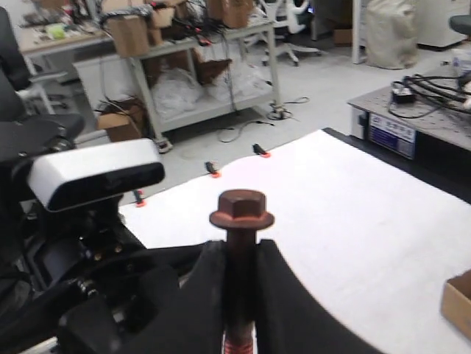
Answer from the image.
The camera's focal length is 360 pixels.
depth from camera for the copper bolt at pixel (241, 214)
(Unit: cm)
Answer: 10.1 cm
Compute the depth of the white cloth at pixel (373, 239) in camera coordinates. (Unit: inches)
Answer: 21.7 in
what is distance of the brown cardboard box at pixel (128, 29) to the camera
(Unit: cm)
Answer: 192.7 cm
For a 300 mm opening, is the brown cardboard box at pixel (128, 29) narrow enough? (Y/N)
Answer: Y
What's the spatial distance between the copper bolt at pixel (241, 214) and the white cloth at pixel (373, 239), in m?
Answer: 0.504 m
